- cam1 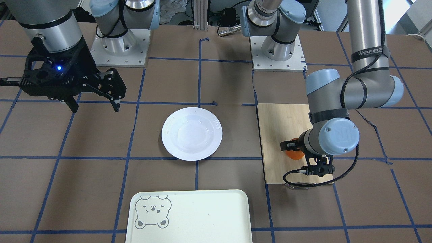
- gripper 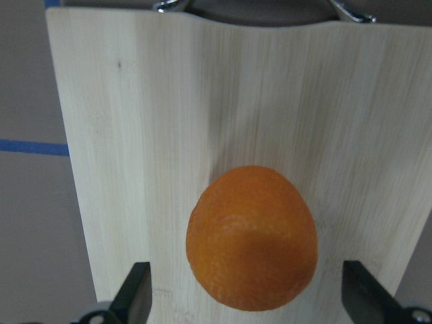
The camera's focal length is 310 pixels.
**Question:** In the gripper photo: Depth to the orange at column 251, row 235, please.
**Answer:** The distance between the camera and the orange at column 251, row 235 comes out to 6 inches.

